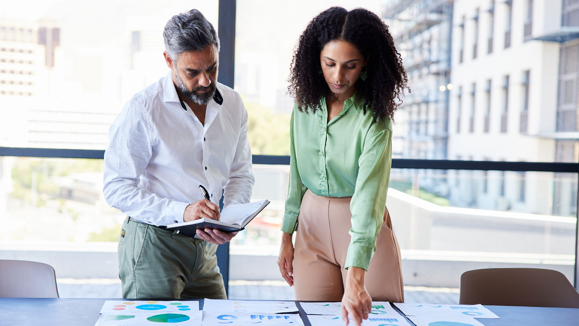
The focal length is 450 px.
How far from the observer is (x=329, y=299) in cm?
159

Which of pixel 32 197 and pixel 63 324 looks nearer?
pixel 63 324

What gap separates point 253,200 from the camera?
3.03 metres

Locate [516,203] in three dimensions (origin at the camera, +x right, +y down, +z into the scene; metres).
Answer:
(1.60, 0.28, 3.16)

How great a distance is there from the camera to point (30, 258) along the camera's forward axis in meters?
2.98

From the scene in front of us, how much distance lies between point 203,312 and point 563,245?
9.30ft

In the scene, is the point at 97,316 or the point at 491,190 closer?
the point at 97,316

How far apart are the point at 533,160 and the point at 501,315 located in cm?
194

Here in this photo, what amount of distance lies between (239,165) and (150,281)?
0.64 meters

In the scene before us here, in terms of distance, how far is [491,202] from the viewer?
3150 mm

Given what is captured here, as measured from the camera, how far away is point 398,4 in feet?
10.0

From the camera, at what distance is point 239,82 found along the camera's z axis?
9.68 feet

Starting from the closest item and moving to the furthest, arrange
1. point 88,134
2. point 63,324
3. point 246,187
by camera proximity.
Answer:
point 63,324 → point 246,187 → point 88,134

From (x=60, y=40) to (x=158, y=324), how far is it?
7.61 ft

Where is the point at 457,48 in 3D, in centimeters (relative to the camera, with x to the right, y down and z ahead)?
(117, -80, 311)

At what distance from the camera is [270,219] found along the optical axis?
3.13 m

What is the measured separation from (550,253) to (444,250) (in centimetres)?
76

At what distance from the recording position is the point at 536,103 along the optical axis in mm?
3102

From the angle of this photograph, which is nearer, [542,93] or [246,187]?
[246,187]

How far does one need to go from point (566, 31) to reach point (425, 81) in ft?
3.33

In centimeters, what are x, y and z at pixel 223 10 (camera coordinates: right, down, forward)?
(-41, -95, 279)

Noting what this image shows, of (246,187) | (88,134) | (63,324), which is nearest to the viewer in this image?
(63,324)

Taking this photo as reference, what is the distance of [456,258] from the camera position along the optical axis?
3.19 meters
